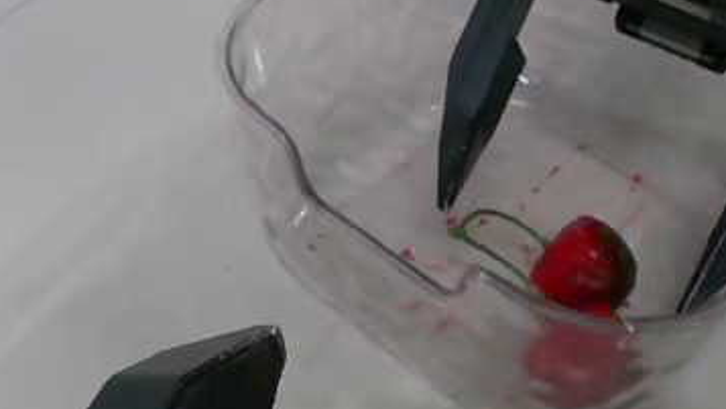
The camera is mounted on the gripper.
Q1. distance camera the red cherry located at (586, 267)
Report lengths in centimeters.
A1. About 23.0 cm.

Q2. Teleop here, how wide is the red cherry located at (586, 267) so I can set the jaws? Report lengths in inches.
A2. Best guess: 1.1 in.

